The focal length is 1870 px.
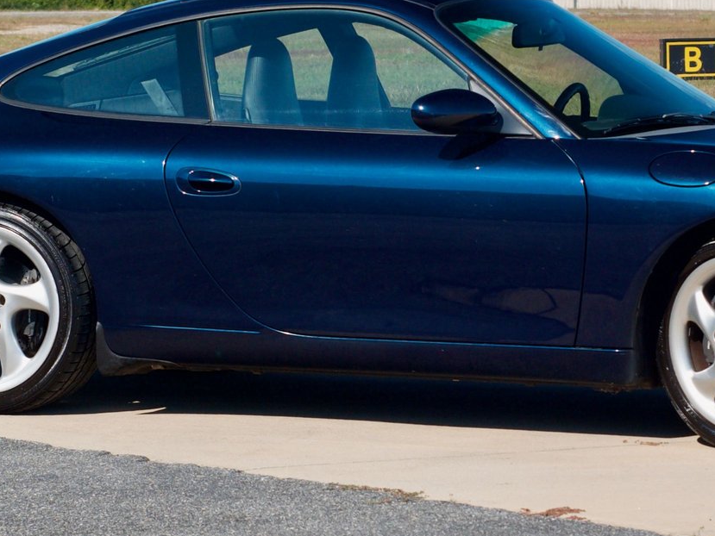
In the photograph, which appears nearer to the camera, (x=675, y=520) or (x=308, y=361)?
(x=675, y=520)

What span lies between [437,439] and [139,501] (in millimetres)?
1165

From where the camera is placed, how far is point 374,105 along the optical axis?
5.98m

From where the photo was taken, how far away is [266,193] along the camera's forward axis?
596 centimetres

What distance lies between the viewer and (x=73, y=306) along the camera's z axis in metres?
6.26

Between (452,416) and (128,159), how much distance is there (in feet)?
4.55

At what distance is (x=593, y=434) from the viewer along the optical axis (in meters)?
5.94

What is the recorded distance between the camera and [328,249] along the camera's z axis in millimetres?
5908

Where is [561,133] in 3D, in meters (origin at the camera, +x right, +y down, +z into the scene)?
(0.63, -0.41, 5.68)

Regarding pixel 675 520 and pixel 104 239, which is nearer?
pixel 675 520

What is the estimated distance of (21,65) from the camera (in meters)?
6.58

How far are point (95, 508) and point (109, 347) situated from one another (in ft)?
4.29

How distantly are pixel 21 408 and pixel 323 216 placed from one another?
133 centimetres

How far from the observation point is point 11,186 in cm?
632

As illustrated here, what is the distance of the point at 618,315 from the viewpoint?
5.57m

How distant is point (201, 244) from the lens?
240 inches

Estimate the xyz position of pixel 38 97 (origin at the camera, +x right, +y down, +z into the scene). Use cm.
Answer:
(-110, -59, 650)

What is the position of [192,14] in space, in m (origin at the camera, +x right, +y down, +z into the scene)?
(-0.55, -0.86, 6.31)

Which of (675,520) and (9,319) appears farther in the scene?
(9,319)

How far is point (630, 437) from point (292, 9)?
5.86 feet

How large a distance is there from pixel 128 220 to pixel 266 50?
0.72 meters
